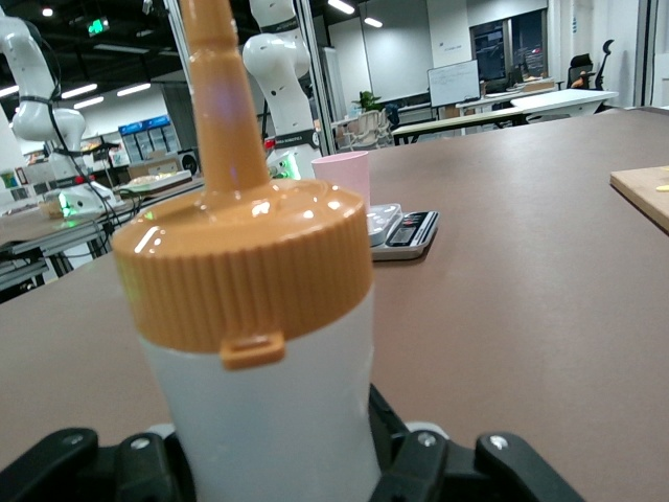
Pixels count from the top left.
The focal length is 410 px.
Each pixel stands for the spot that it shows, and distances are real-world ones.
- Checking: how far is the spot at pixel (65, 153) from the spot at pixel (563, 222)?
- 165.2 cm.
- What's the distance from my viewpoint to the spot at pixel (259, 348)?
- 8.3 cm.
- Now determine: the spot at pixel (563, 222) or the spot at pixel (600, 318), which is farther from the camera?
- The spot at pixel (563, 222).
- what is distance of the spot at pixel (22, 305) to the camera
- 59.1 cm.
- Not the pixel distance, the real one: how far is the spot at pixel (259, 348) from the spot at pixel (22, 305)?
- 68.0 cm.
